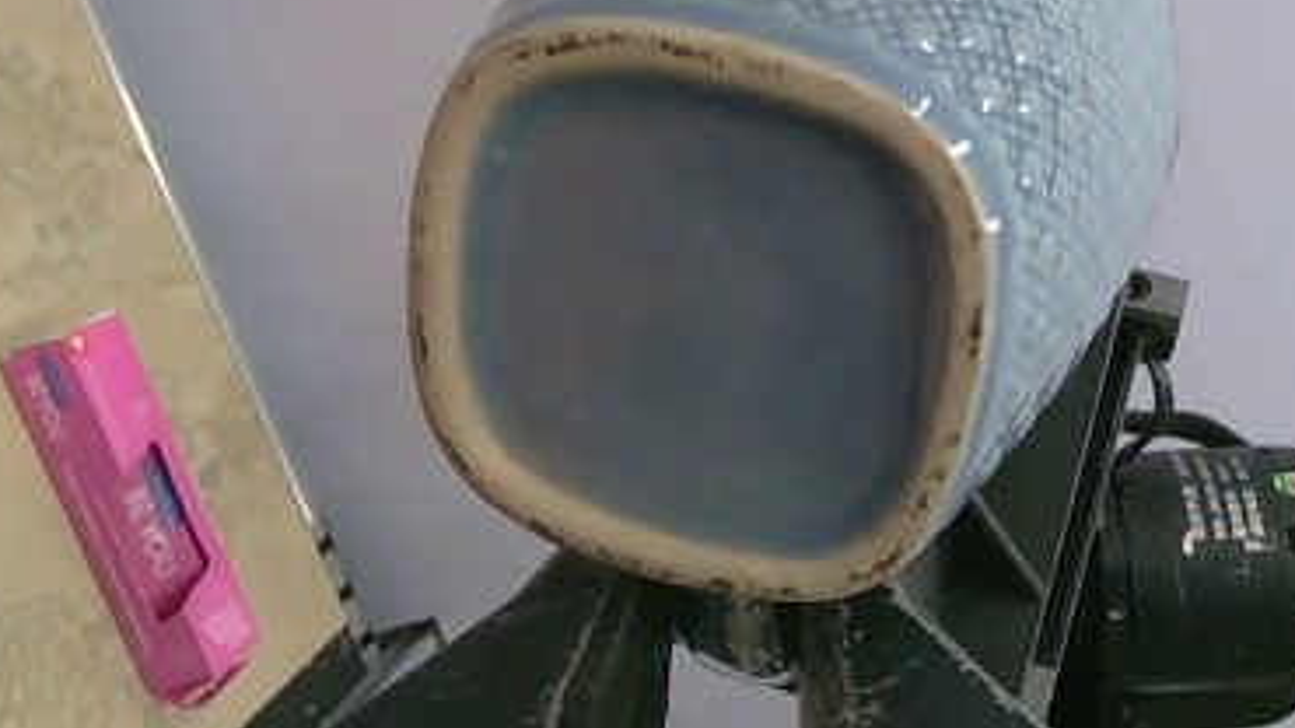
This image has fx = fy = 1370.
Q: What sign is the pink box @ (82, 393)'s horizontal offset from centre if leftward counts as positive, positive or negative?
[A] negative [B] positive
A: B
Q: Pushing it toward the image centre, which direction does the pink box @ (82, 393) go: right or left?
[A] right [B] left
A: A
